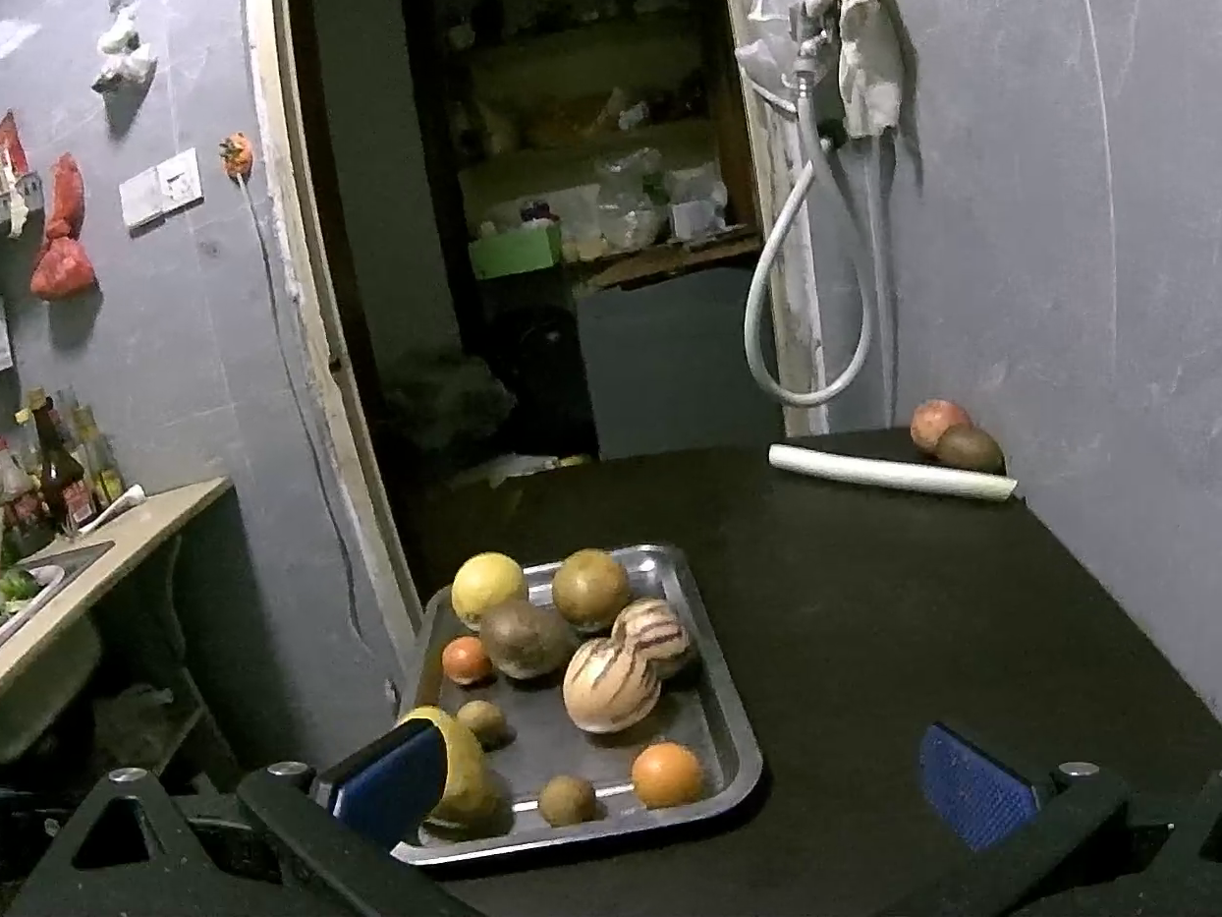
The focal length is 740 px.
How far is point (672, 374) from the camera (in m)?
1.437
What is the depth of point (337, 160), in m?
1.813
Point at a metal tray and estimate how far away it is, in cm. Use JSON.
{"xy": [699, 712], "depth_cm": 43.2}
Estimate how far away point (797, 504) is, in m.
0.673
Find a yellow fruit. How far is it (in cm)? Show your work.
Pixel: (491, 578)
Edges: (452, 606), (519, 565)
Apparent size = √((519 − 452)² + (606 − 565)²) = 79 px
Real size ≈ 5.8 cm
Depth = focal length × real size / apparent size = 740 × 5.8 / 79 = 54.3 cm
